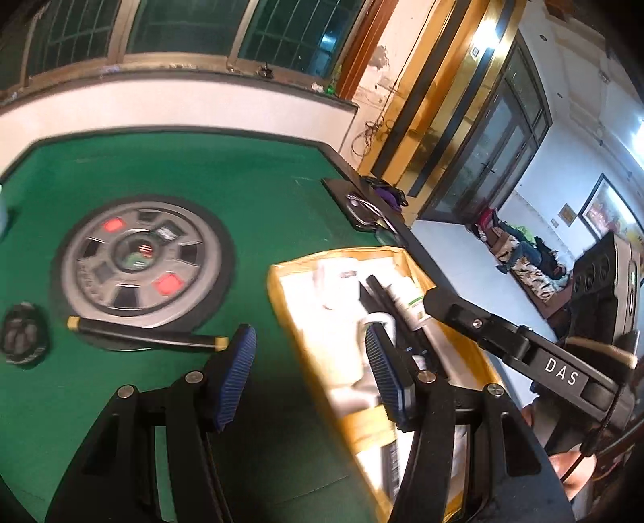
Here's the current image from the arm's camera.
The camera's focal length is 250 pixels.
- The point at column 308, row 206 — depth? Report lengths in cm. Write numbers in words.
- Forty-one centimetres
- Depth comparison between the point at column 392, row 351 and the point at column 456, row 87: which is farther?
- The point at column 456, row 87
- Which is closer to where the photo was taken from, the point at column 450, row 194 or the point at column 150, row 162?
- The point at column 150, row 162
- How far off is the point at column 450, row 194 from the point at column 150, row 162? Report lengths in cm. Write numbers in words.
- Two hundred ninety-nine centimetres
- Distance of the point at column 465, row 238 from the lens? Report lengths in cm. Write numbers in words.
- Two hundred eighty-seven centimetres
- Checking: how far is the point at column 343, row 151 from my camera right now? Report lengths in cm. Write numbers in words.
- One hundred fifty-two centimetres
